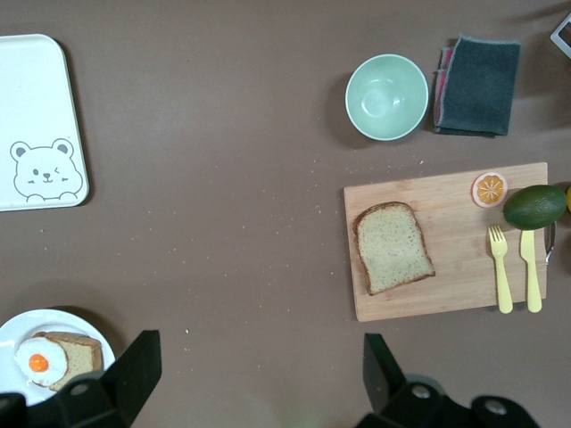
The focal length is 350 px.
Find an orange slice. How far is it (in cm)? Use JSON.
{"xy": [491, 186], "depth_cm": 55.3}
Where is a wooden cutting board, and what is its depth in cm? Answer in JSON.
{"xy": [455, 225], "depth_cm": 56.9}
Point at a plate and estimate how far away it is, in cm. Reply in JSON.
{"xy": [34, 321], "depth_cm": 59.6}
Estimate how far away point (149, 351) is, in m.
0.14
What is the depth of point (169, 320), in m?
0.62
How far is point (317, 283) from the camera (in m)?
0.60
